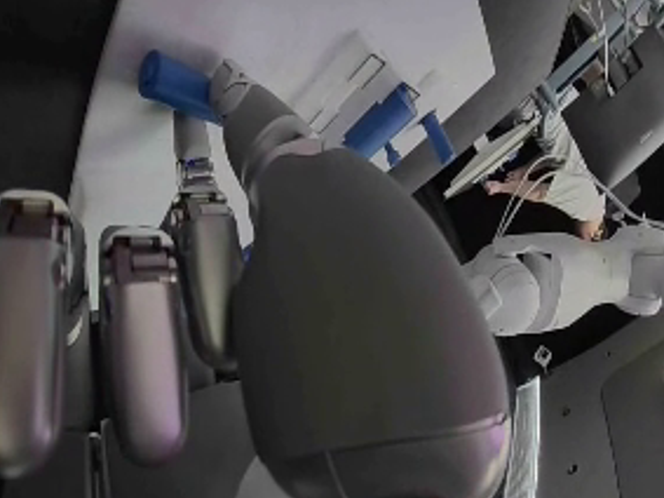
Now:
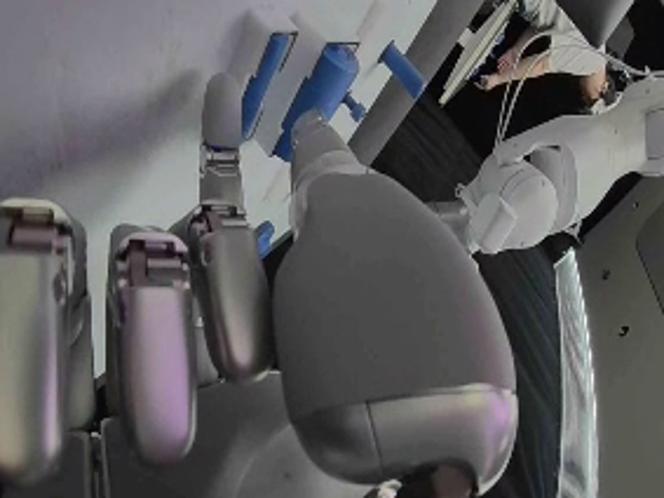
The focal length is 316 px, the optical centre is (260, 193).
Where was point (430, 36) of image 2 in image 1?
[457, 124]
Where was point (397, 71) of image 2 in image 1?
[432, 136]
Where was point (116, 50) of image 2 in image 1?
[272, 4]
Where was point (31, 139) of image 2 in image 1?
[183, 35]
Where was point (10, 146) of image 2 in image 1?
[166, 29]
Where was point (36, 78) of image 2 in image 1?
out of view
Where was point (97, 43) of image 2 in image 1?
out of view
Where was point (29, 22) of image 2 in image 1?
out of view
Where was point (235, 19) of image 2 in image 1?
[346, 31]
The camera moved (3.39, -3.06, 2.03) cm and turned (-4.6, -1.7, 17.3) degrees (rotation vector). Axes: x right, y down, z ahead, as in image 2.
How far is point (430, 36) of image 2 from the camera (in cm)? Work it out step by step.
Same point in image 1: (457, 124)
Lens distortion: too large to triangulate
Depth by eye ≈ 37.9 cm
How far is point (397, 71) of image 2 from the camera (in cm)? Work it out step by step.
Same point in image 1: (432, 136)
Lens distortion: too large to triangulate
Depth by eye ≈ 24.2 cm
